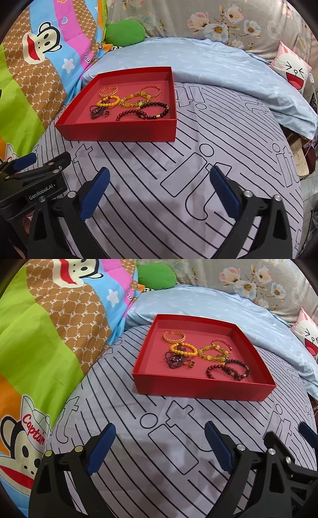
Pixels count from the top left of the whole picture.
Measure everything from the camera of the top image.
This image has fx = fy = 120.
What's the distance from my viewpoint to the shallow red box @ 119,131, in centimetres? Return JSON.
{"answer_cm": 18.8}
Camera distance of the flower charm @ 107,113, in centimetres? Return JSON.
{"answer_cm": 25.6}
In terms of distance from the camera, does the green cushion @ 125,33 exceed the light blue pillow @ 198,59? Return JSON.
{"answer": true}
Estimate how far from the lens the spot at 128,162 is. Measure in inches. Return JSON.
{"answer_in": 7.2}
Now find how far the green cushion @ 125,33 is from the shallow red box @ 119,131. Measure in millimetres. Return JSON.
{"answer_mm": 925}
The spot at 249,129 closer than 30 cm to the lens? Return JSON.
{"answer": true}
